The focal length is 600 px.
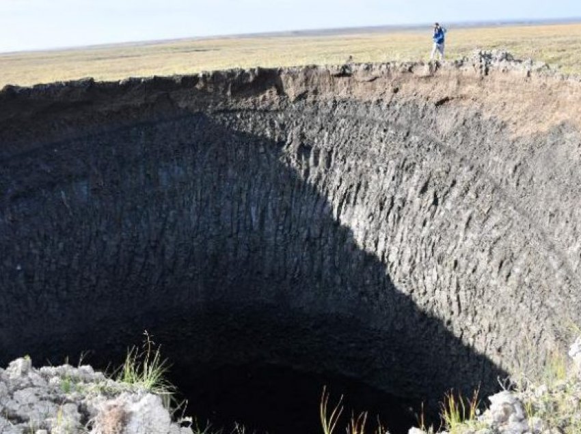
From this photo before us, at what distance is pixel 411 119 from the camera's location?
13938 millimetres

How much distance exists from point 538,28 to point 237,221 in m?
68.8

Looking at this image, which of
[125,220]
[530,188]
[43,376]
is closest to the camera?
[43,376]

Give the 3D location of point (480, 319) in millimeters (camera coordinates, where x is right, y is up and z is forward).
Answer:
(3750, -2020, 11789)

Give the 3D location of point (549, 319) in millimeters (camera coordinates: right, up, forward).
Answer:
(4476, -1775, 10289)

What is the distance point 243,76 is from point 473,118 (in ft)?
19.6

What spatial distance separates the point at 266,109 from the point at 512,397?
37.0 feet

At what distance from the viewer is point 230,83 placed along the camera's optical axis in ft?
51.0

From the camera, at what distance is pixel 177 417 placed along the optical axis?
12898 mm

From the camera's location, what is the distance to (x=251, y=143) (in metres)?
15.3

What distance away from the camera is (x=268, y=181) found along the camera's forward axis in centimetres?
1514

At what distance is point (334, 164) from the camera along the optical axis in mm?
14750

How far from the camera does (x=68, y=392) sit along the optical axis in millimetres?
6363

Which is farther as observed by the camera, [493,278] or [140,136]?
[140,136]

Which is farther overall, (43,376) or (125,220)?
(125,220)

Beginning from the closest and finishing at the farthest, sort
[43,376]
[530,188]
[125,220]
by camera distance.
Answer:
[43,376], [530,188], [125,220]

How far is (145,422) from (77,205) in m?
9.72

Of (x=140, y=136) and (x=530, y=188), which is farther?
(x=140, y=136)

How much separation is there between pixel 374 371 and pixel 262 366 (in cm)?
292

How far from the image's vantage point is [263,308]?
49.7ft

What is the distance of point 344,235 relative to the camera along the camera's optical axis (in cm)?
1438

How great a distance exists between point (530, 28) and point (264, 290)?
75.7 metres

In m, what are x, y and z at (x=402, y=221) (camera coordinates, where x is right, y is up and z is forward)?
(2.51, -0.10, 13.41)
